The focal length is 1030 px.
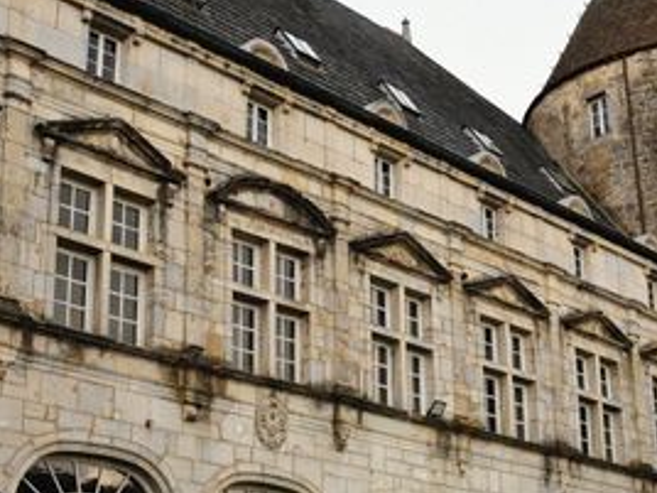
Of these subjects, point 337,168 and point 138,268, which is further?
point 337,168

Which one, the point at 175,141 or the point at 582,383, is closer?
the point at 175,141

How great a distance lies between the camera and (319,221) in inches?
623

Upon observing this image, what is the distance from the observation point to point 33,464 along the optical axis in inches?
453

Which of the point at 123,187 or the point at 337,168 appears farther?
the point at 337,168

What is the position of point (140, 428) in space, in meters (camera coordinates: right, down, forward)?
(-2.34, 2.25, 12.49)

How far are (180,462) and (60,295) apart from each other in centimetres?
259

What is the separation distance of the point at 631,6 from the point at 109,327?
1893 cm

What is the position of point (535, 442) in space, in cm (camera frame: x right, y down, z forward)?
(362, 346, 1813)

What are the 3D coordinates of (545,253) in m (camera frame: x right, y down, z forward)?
(4.14, 0.19, 20.43)

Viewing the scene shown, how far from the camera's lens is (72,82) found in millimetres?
13484

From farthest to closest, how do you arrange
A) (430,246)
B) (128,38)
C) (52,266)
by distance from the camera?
1. (430,246)
2. (128,38)
3. (52,266)

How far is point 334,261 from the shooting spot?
15.9 meters

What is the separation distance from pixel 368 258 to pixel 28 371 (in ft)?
21.2

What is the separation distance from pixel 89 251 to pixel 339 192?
4.84 metres

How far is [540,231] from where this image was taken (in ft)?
67.3

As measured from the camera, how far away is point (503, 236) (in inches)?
773

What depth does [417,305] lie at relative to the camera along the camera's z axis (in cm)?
1719

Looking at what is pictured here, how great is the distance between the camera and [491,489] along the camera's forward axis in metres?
16.9

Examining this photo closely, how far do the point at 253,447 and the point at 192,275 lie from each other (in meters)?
2.47

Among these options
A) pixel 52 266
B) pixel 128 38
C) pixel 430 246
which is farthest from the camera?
pixel 430 246

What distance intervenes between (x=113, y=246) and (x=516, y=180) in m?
10.5

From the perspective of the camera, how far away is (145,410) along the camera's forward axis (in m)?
12.6
